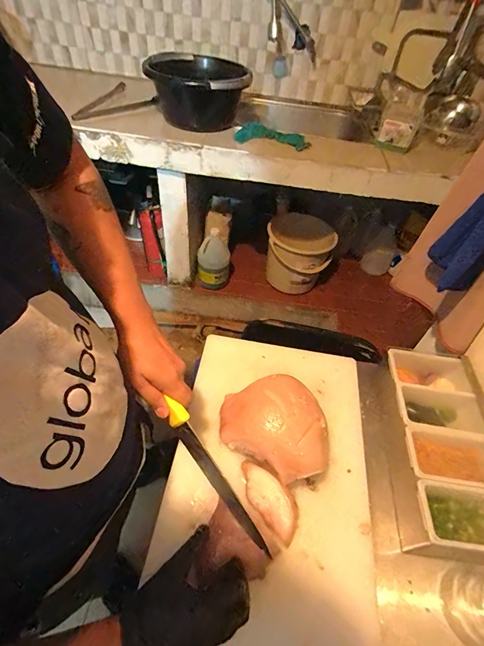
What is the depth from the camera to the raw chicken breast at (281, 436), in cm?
51.0
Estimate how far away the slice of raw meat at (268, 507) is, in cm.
46.8
